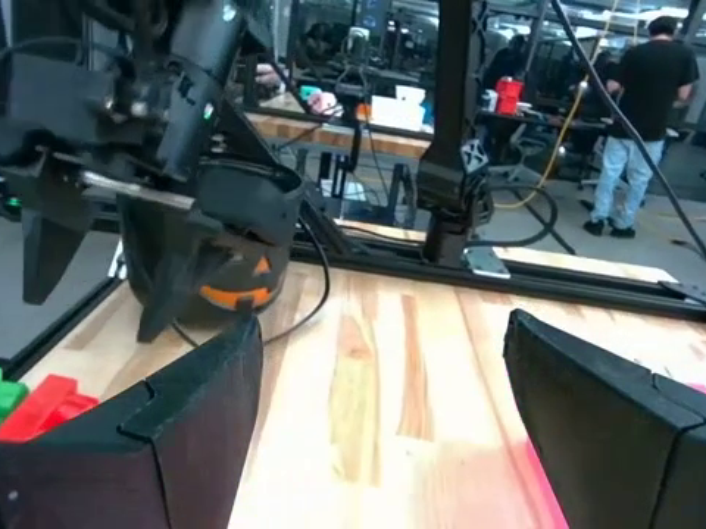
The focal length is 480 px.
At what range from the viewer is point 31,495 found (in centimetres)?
3.9

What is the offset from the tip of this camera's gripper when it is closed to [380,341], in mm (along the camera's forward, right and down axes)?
(363, 17, 58)

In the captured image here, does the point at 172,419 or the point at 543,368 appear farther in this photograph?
the point at 543,368

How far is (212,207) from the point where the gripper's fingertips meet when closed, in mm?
151

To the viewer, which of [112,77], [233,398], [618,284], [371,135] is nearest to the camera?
[233,398]

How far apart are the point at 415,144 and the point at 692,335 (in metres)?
1.062

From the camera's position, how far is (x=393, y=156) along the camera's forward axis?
1.527m

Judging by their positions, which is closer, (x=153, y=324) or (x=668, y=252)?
(x=153, y=324)

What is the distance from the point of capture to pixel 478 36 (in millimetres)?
488

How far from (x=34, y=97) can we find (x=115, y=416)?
20.1cm

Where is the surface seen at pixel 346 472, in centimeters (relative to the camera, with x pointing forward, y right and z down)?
(32.3, -0.5, 14.0)

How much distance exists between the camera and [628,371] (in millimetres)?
79

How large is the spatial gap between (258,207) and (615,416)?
0.617ft

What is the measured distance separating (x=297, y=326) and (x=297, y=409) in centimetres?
11.4

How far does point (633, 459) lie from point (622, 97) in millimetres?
3909

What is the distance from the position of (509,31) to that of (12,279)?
412.5 centimetres

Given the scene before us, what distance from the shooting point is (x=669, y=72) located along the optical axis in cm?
310.1

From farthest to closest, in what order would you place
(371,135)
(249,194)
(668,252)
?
(668,252), (371,135), (249,194)

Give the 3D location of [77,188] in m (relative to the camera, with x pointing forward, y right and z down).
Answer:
(0.284, -0.166, -0.046)

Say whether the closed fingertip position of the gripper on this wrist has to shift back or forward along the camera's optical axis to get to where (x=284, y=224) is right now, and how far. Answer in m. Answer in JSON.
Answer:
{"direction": "forward", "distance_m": 0.153}

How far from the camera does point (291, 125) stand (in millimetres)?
1531

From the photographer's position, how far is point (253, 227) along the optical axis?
0.767 feet

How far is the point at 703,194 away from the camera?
4.786 meters

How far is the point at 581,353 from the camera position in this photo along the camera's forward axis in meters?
0.087

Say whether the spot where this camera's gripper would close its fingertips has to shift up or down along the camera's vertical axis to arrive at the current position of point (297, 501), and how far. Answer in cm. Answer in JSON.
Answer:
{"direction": "down", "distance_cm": 13.0}

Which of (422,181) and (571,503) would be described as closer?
(571,503)

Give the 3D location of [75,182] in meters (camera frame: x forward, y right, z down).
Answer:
(0.277, -0.163, -0.048)
